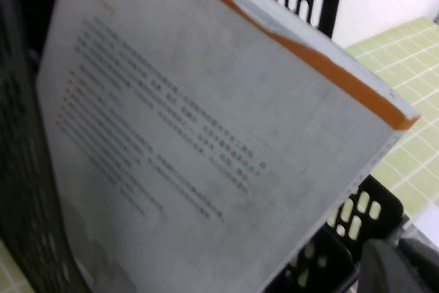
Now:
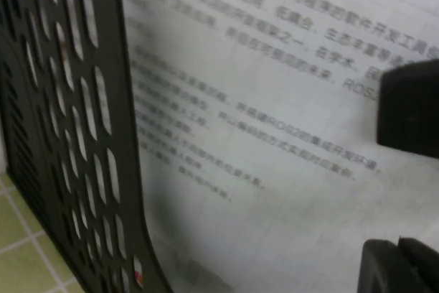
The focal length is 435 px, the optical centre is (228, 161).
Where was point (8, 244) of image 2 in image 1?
out of view
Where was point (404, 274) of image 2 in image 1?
on the gripper
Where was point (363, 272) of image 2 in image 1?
on the gripper
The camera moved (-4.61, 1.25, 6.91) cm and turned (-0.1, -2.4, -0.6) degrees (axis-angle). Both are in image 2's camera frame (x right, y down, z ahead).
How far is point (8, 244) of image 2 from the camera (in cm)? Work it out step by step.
Match in image 1: out of view, so can't triangulate
Depth ≈ 30.6 cm
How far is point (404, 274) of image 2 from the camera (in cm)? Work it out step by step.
Match in image 1: it moves with the camera, so can't triangulate
Depth ≈ 9.3 cm
